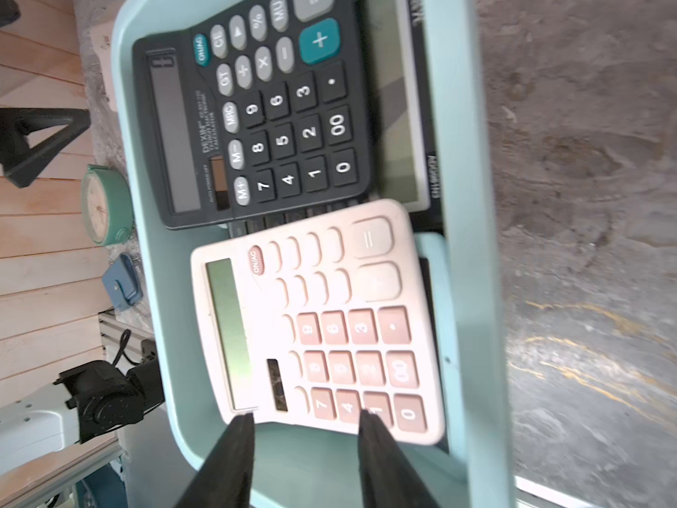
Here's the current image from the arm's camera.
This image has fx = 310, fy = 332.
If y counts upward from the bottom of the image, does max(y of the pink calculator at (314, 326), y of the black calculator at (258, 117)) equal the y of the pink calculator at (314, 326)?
no
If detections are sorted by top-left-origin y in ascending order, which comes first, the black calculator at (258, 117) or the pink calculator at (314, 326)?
the black calculator
